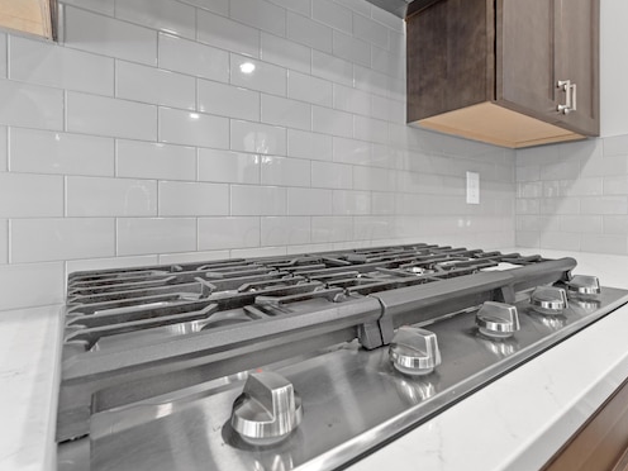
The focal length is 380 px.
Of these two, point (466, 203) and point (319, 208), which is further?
point (466, 203)

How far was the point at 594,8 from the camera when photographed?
1.59 m

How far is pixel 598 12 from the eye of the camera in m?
1.61

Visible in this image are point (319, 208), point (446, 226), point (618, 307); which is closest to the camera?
point (618, 307)

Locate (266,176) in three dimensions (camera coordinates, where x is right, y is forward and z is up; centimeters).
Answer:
(-13, 105, 16)

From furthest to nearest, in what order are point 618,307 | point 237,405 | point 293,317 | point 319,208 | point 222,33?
1. point 319,208
2. point 222,33
3. point 618,307
4. point 293,317
5. point 237,405

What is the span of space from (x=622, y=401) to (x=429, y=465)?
0.42 m

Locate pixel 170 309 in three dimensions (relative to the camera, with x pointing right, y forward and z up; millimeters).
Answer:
(-177, 471, -92)

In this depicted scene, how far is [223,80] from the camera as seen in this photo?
970 millimetres

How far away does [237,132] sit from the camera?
0.99 m

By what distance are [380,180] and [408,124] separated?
26cm

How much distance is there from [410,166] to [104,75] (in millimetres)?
1016

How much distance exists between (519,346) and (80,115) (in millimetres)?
896

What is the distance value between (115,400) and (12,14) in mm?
722

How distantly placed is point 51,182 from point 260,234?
1.56 feet

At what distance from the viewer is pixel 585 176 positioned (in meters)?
1.69

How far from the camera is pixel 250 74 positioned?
101 cm

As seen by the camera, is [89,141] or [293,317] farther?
[89,141]

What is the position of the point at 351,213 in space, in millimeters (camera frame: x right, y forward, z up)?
(124, 1246, 73)

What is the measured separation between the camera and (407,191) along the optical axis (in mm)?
1411

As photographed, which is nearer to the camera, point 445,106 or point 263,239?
point 263,239

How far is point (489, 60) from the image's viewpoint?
1153 mm

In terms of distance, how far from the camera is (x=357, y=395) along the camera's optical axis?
36cm
